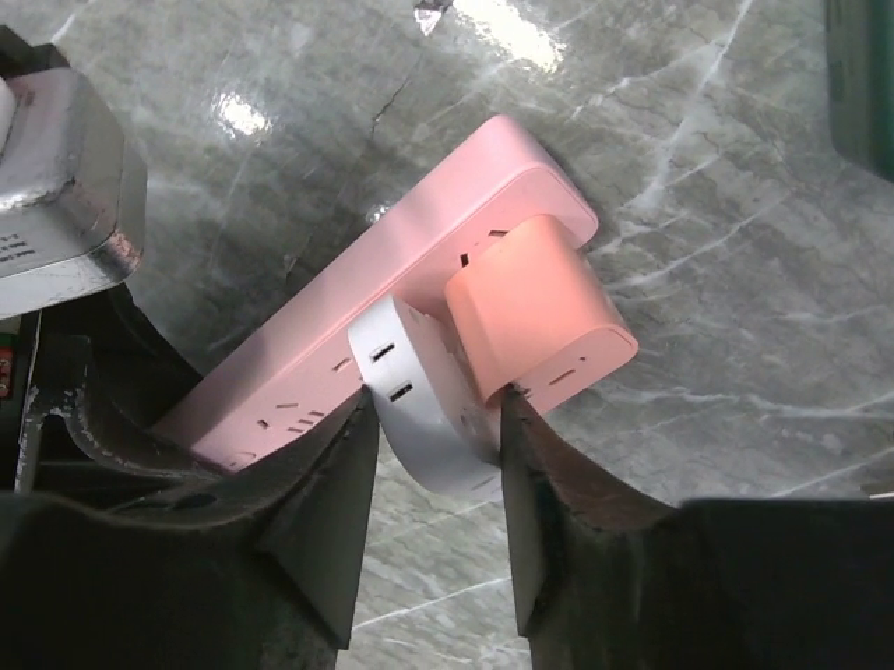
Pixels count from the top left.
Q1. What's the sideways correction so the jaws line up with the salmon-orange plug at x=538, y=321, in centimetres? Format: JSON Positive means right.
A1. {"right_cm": 2.7}

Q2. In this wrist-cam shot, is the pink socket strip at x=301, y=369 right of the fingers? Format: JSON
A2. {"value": false}

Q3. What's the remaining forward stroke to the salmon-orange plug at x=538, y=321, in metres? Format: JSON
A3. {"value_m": 0.017}

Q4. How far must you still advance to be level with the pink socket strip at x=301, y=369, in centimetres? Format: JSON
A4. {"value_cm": 2.5}

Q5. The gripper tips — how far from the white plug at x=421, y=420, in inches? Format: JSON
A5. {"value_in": 0.7}

